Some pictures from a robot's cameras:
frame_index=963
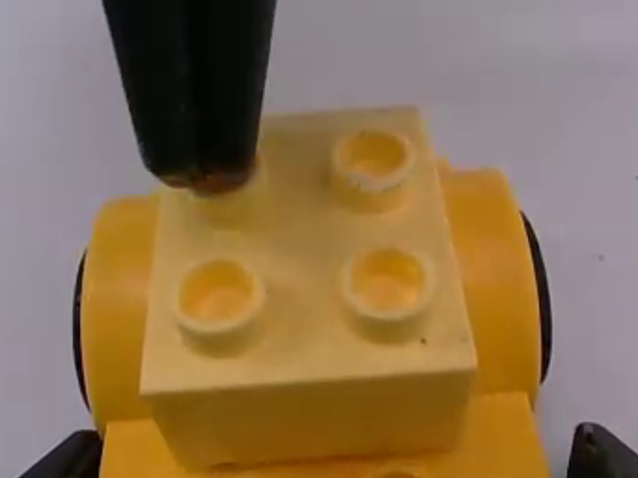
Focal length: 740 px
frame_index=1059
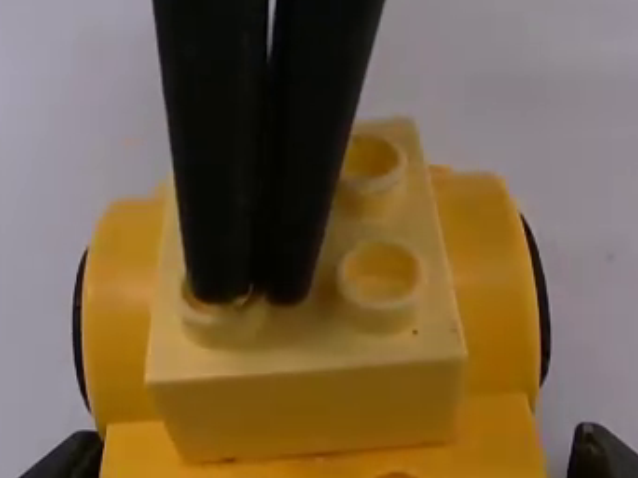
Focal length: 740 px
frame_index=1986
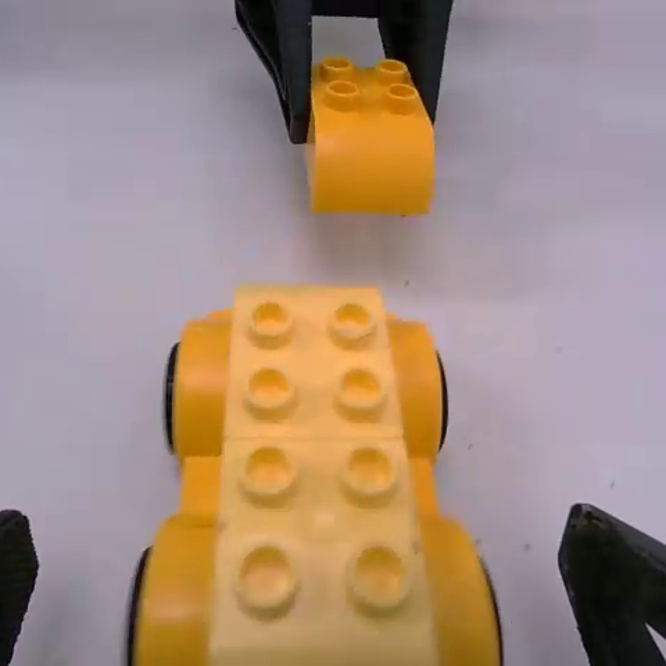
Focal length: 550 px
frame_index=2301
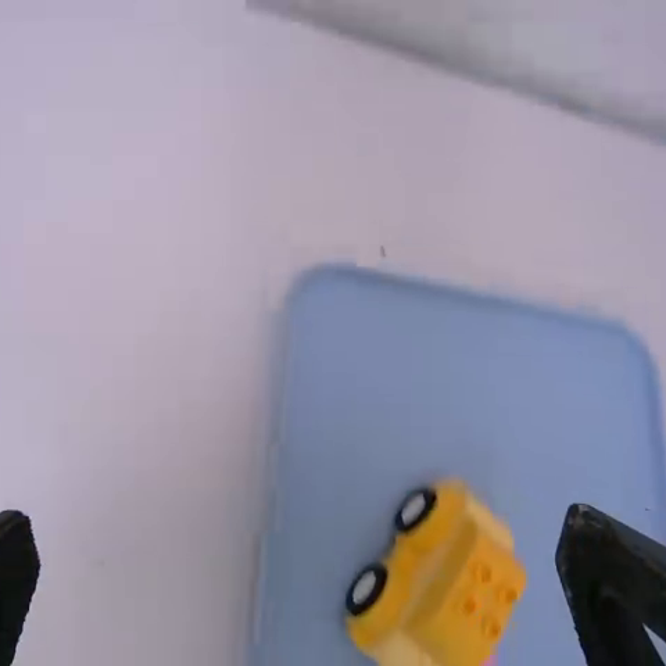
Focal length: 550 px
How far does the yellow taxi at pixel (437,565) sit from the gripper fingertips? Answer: About 20.2 centimetres straight-line.
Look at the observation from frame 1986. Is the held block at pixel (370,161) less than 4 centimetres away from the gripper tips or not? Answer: no
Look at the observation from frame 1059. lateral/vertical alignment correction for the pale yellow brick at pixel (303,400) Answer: Approximately 0.4 centimetres left and 2.3 centimetres up.
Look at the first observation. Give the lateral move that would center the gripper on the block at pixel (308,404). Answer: 0.3 centimetres left, roughly.
